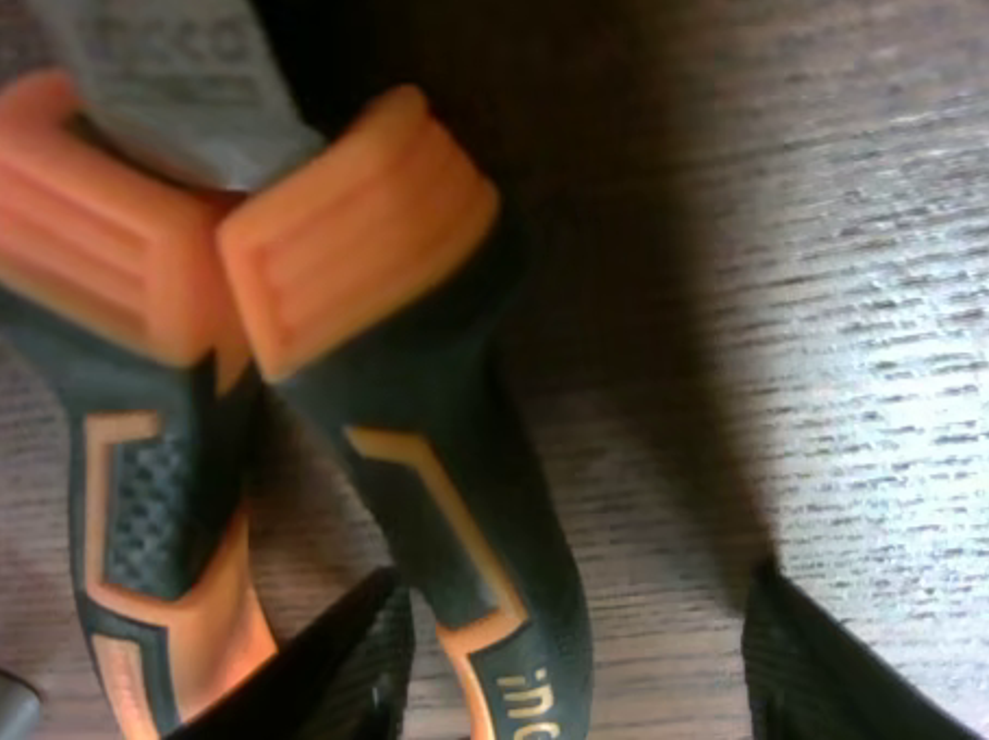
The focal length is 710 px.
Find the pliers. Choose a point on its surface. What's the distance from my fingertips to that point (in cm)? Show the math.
Where the fingertips would meet: pixel (567, 605), depth ≈ 9.5 cm
Pliers: pixel (234, 236), depth ≈ 4.8 cm
Forward = object depth - fingertip depth = 4.8 - 9.5 = -4.7 cm
Right of the fingertips ≈ -2.3 cm
Down from the fingertips ≈ -4.2 cm
Straight-line distance = sqrt(forward^2 + right^2 + down^2) = sqrt((-4.7)^2 + (-2.3)^2 + (-4.2)^2) = 6.7 cm
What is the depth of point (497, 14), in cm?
5.7
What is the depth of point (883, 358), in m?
0.074
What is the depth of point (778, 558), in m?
0.092
